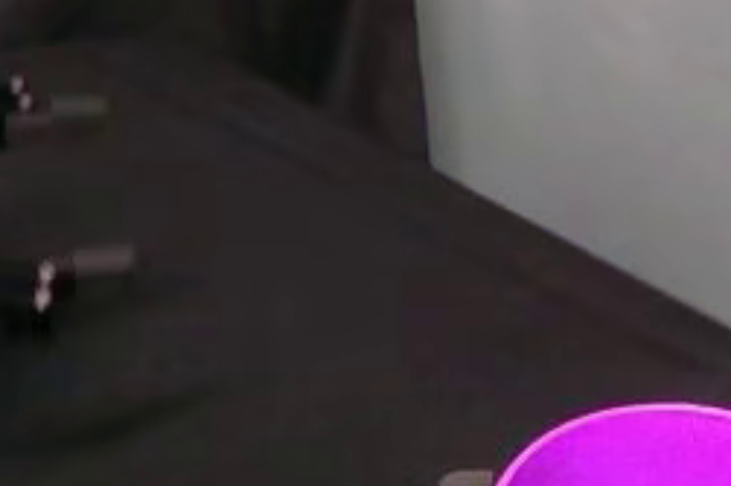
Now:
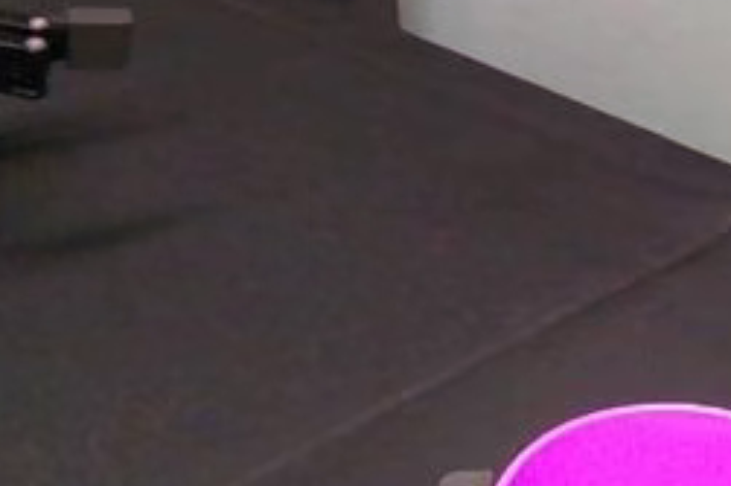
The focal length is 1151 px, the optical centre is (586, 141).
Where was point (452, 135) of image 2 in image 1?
[455, 292]
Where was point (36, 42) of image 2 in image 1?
[43, 295]
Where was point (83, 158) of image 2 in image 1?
[105, 329]
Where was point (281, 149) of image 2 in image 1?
[291, 314]
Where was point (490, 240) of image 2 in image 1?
[482, 422]
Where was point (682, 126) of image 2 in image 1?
[700, 218]
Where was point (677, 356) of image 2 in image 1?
out of view
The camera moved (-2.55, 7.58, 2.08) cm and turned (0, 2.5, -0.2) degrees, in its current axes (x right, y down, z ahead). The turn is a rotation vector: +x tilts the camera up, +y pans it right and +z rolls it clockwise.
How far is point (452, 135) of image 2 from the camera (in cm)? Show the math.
Match in image 1: (455, 292)
Lens distortion: small
Without the rotation = (455, 292) rotated by (0, -2.5, 0.2) degrees = (403, 292)
Disparity in y = 292 - 135 = 157 px
Pixels from centre = 292 - 141 = 151 px
Depth = (focal length · move down - pixels from centre · move ahead) / disparity = (1151 · 7.58 - 151 · 2.08) / 157 = (8724.58 - 314.08) / 157 = 8410.5 / 157 = 53.6 cm
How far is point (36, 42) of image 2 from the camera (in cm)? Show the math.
Match in image 1: (43, 295)
Lens distortion: small
Without the rotation = (43, 295) rotated by (0, -2.5, 0.2) degrees = (-20, 296)
Disparity in y = 296 - 42 = 254 px
Pixels from centre = 296 - 141 = 155 px
Depth = (focal length · move down - pixels from centre · move ahead) / disparity = (1151 · 7.58 - 155 · 2.08) / 254 = (8724.58 - 322.4) / 254 = 8402.18 / 254 = 33.1 cm
